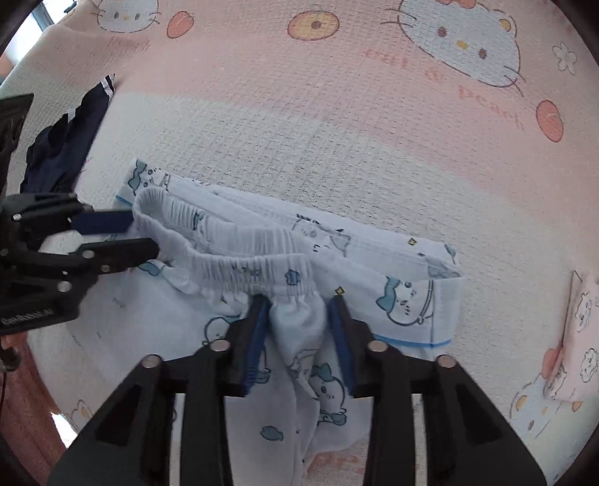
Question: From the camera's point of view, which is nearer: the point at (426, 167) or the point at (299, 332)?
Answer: The point at (299, 332)

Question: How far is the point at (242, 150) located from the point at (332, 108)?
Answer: Approx. 9.3 centimetres

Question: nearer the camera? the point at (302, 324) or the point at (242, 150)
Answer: The point at (302, 324)

